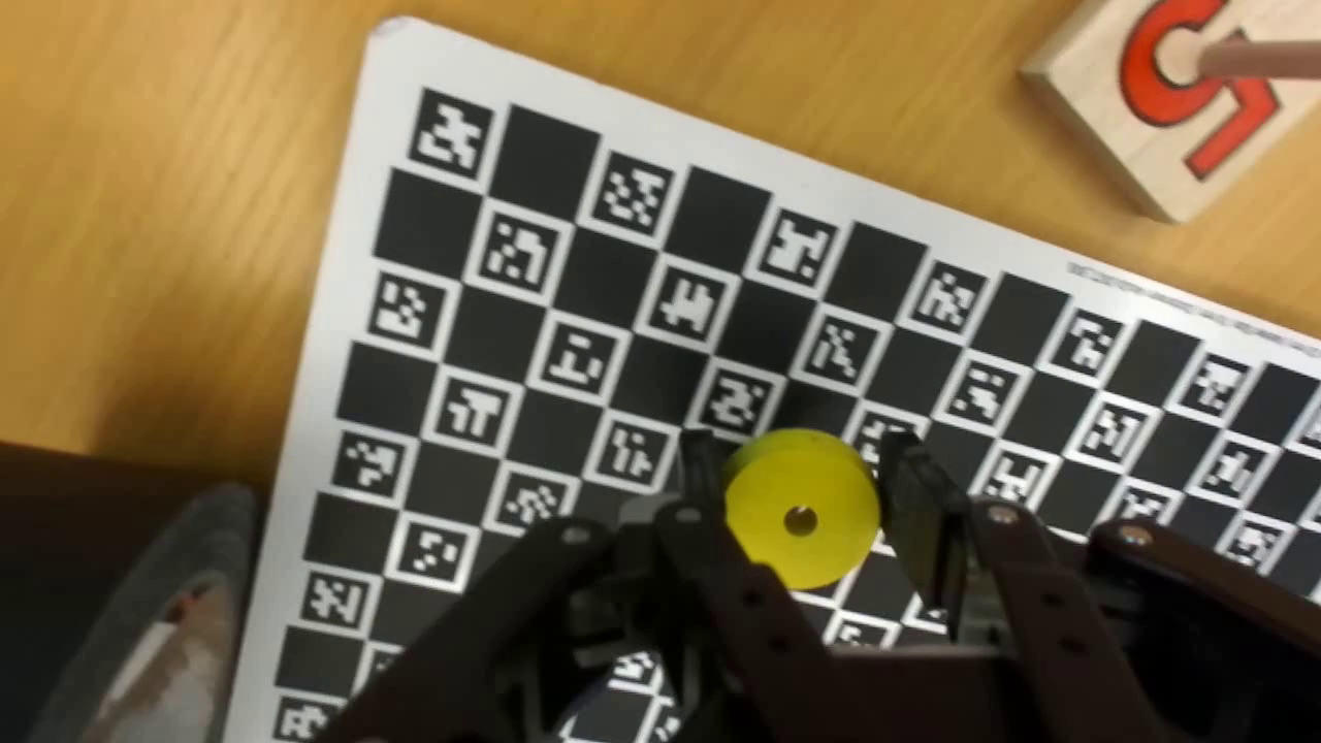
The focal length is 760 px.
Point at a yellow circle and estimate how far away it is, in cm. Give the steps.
Position in the image: (800, 491)
Opposite edges: (760, 438), (847, 572)
Size in the image = √((847 − 760)² + (572 − 438)²) = 160 px
Real size ≈ 3.6 cm
Depth = focal length × real size / size in the image = 760 × 3.6 / 160 = 17.1 cm
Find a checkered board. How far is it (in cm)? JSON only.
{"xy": [612, 277], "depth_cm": 17.2}
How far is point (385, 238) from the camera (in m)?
0.16
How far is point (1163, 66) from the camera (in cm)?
16.1
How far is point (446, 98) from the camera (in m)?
0.16
